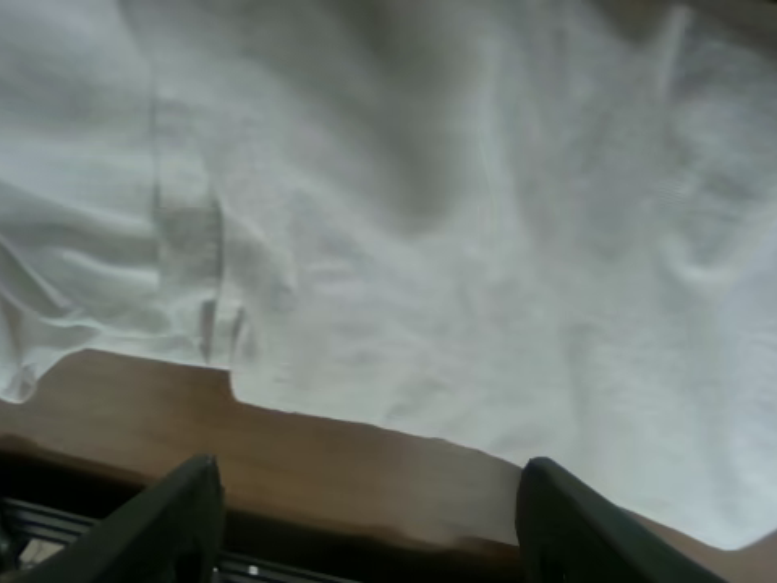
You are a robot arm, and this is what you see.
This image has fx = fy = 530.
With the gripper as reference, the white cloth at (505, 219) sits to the right.
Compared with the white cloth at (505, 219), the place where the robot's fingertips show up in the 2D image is lower.
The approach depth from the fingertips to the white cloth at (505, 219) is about 6.5 cm.
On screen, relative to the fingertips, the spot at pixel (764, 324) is higher.
